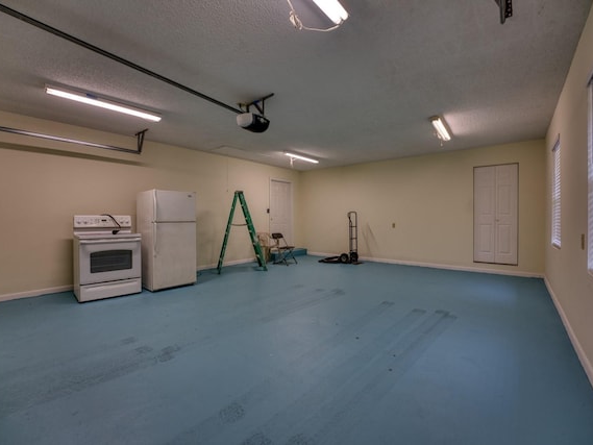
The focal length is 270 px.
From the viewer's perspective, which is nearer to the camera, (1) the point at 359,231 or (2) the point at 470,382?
(2) the point at 470,382

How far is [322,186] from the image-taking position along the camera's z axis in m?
8.38

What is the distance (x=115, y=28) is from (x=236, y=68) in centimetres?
100

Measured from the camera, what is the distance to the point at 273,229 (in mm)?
8027

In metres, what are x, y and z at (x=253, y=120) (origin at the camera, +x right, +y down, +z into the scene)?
(-0.51, -1.23, 3.33)

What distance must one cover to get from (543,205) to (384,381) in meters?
5.35

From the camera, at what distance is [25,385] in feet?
6.68

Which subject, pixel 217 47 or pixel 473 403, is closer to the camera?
pixel 473 403

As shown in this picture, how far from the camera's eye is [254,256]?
24.7ft

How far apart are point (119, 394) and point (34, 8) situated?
281 cm

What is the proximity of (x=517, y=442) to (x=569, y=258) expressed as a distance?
2.24 metres

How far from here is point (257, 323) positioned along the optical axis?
122 inches

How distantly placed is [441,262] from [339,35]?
5587 millimetres

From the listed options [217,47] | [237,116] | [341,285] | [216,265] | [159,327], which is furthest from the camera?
[216,265]

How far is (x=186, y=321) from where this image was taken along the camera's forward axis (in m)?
3.22

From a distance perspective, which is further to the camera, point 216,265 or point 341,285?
point 216,265

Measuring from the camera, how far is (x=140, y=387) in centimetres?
199

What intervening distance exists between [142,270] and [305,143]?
12.5ft

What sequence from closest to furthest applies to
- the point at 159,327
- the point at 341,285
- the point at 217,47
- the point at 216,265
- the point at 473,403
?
the point at 473,403
the point at 217,47
the point at 159,327
the point at 341,285
the point at 216,265

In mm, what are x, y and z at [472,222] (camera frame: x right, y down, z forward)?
(3839, 1, 5876)

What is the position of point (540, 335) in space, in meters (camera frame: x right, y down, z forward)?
(2.45, 1.13, 2.69)

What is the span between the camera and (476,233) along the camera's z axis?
5835mm

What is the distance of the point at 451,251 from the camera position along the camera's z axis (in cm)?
612
